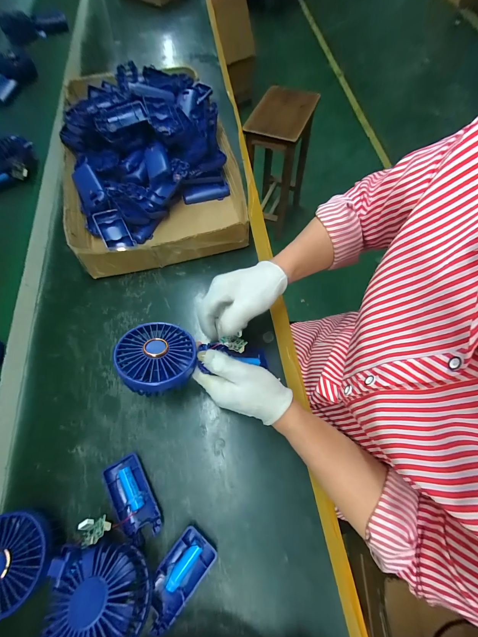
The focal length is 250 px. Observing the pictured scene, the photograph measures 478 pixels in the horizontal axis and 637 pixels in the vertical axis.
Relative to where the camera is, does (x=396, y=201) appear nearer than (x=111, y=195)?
Yes

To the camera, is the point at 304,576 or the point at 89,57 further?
the point at 89,57

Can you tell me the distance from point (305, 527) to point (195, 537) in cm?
12.9

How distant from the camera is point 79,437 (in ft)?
1.059

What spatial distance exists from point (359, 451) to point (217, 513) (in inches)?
7.46

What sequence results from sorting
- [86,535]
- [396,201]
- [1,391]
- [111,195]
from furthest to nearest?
[111,195]
[1,391]
[396,201]
[86,535]

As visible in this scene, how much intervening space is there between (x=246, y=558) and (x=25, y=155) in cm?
81.7

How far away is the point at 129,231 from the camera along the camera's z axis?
45.5 centimetres

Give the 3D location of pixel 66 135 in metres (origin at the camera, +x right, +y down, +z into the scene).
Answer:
(-0.334, -0.347, 0.512)

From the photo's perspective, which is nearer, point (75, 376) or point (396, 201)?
point (396, 201)

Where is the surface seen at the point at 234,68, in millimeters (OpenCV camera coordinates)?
(-31, -1663, 1840)

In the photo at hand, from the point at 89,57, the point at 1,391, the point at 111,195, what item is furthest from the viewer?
the point at 89,57

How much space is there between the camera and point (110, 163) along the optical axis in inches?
19.97

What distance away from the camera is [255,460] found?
1.029ft

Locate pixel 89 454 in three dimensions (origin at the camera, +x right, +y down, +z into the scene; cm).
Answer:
(-20.1, 18.5, 31.9)

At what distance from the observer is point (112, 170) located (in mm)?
501

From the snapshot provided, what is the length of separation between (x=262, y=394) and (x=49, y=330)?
349 millimetres

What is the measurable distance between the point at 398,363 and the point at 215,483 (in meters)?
0.257

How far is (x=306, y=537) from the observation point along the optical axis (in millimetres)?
273

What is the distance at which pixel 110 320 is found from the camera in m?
0.405

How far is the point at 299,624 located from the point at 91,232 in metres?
0.623

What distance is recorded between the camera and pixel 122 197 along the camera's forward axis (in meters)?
0.478

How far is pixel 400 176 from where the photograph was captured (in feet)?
1.038
